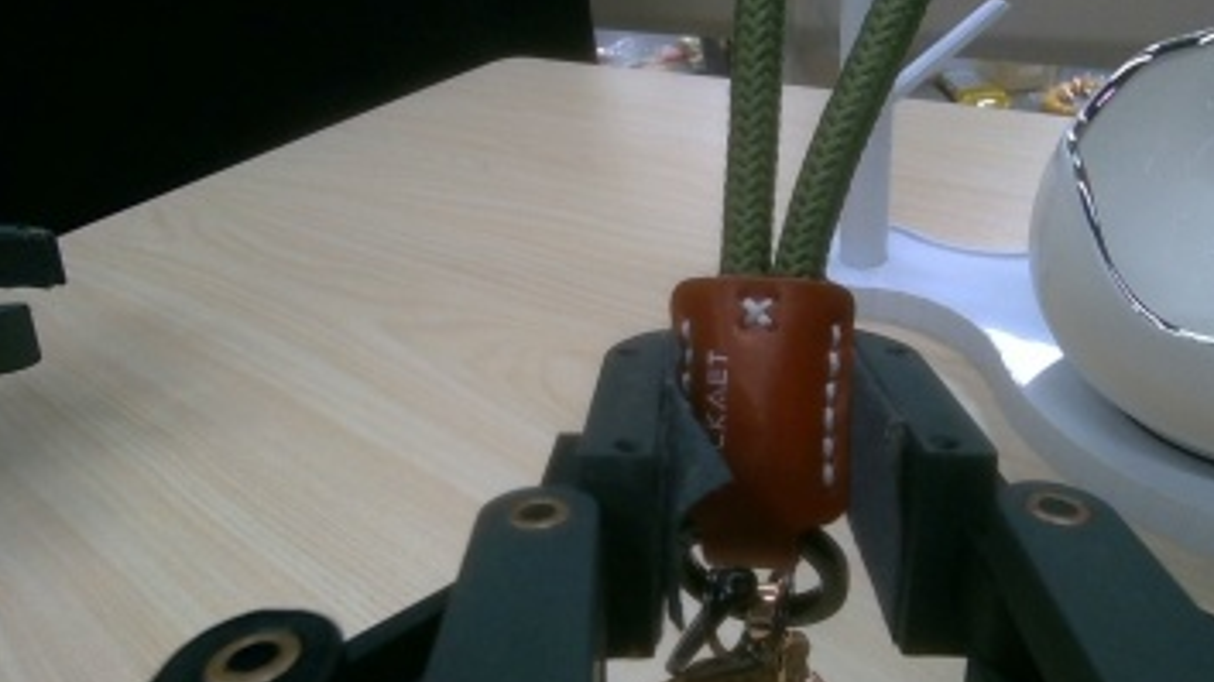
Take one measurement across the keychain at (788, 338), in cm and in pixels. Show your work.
Physical size ≈ 2.0 cm
Endpoints: (674, 323), (851, 347)
Size in pixels = √((851 − 674)² + (347 − 323)²) = 179 px
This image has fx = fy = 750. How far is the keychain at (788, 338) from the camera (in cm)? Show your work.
Distance = focal length × physical size ÷ size in pixels = 750 × 2.0 ÷ 179 = 8.4 cm
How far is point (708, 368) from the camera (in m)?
0.083
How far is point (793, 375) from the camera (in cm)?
8.1
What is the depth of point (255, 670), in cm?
5.6
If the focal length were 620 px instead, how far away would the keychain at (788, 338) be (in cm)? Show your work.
Distance = focal length × physical size ÷ size in pixels = 620 × 2.0 ÷ 179 = 6.9 cm
